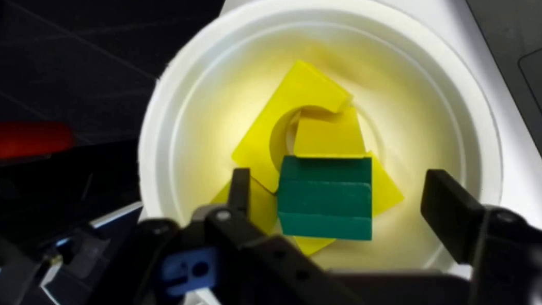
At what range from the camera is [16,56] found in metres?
1.134

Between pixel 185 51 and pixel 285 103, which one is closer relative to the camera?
pixel 185 51

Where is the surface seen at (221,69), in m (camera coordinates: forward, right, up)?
(0.174, -0.023, 0.038)

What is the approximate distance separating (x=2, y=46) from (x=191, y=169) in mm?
1264

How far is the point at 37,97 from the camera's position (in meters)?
1.136

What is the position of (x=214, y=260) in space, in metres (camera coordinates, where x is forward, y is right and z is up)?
(0.116, -0.017, -0.033)

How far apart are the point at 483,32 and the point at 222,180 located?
15.8 centimetres

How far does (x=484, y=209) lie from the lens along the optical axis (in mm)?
128

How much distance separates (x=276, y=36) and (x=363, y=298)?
0.388ft

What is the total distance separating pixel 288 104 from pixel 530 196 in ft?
0.450

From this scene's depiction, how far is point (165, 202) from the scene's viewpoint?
7.28 inches

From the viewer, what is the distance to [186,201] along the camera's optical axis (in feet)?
0.635

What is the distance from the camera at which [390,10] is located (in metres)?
0.150

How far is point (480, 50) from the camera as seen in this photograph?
19.9cm

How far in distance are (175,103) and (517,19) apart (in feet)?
0.574

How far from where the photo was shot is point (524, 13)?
190 mm

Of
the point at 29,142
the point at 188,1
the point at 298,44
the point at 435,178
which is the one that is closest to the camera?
the point at 435,178

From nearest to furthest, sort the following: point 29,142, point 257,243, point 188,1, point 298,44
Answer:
point 257,243 < point 298,44 < point 29,142 < point 188,1

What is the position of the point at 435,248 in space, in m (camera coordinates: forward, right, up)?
(0.171, 0.073, -0.043)

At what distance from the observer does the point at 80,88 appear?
1106 mm

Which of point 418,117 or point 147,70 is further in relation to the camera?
point 147,70

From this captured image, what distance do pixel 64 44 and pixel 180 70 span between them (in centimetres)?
113.2

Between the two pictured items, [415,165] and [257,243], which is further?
[415,165]
